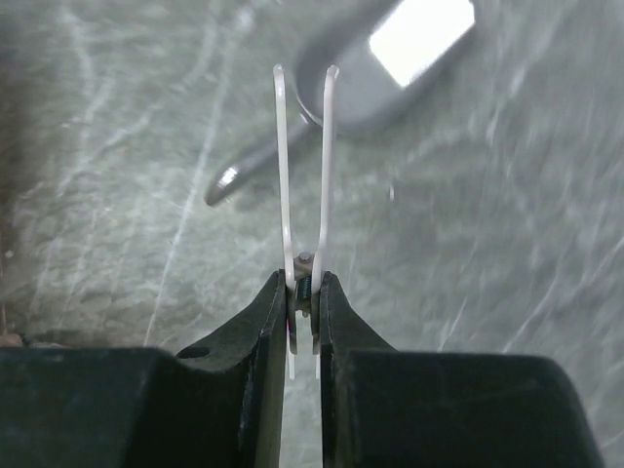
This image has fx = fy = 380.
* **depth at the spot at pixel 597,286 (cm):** 29.1
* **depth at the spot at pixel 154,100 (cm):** 31.7
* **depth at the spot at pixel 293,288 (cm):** 12.6
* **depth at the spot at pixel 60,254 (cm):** 32.3
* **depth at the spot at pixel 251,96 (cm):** 31.1
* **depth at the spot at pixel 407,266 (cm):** 30.1
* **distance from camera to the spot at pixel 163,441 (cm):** 3.0
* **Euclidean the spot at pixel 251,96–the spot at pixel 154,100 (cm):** 8.2
